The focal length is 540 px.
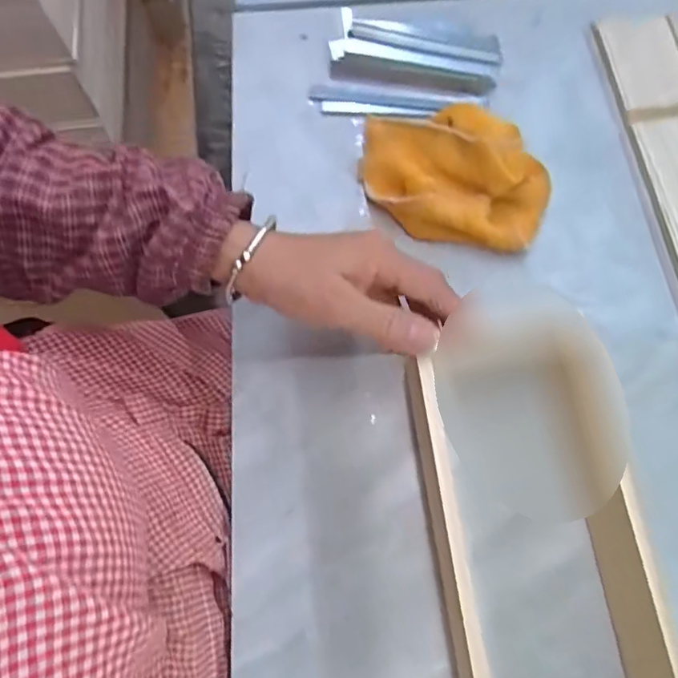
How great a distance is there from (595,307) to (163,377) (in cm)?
30.2

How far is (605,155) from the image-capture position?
40.7cm

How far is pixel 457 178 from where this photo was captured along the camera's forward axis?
1.268ft

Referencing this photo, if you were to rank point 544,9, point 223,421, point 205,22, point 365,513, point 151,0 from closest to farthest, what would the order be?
point 365,513
point 223,421
point 544,9
point 151,0
point 205,22

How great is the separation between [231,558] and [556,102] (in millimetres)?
408

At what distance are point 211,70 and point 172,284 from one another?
1202 mm

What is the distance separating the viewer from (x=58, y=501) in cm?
17.0

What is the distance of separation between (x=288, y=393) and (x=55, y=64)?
33.5 cm

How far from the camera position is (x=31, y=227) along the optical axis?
28.0 centimetres

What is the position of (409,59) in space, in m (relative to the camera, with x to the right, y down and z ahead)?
(0.056, -0.223, 0.433)

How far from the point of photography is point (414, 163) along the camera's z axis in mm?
396

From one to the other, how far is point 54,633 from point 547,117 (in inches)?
17.36

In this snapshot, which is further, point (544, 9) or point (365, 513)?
point (544, 9)

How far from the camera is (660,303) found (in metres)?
0.370

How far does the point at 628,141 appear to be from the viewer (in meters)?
0.410

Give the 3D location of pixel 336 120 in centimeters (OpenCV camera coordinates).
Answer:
(-0.2, -17.3, 42.9)

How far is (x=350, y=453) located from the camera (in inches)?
13.49

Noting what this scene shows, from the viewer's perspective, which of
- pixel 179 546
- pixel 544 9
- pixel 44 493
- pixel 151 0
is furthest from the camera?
pixel 151 0

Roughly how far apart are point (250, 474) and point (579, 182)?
0.313 meters

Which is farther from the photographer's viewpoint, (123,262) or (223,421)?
(223,421)

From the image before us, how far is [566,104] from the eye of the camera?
1.386ft

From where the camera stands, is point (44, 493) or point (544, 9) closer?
point (44, 493)

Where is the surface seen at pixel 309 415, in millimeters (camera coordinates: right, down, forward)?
(-19, 49, 349)
